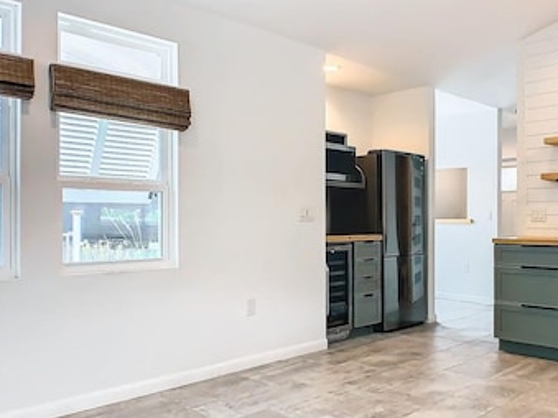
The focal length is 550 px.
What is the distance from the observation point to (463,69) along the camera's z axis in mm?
5211

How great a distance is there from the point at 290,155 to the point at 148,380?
1962mm

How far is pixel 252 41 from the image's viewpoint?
161 inches

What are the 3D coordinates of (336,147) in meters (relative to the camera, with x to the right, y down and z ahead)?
(0.54, -0.57, 5.09)

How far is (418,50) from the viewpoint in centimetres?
467

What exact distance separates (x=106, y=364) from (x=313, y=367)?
4.82 ft

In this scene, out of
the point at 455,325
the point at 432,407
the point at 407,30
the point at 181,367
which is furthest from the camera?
the point at 455,325

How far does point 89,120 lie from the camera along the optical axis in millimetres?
3263

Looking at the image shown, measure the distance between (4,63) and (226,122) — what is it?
1461 millimetres

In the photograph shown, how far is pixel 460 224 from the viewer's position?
715 centimetres

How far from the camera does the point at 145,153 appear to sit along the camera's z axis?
3544mm

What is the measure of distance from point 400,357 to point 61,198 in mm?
2706

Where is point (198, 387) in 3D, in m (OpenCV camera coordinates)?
(-0.51, 1.15, 3.50)

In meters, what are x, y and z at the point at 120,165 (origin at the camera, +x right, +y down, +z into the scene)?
(-0.96, -0.26, 3.42)

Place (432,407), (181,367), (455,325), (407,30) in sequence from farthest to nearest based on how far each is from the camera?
(455,325), (407,30), (181,367), (432,407)

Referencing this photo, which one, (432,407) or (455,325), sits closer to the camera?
(432,407)

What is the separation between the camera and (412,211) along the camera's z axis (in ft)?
17.9

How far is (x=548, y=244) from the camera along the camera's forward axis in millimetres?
3982

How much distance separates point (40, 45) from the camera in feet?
9.94

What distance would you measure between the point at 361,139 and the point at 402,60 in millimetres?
1333

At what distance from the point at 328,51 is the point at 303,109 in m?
0.61

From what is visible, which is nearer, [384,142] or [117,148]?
[117,148]

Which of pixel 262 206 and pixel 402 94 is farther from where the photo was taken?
pixel 402 94
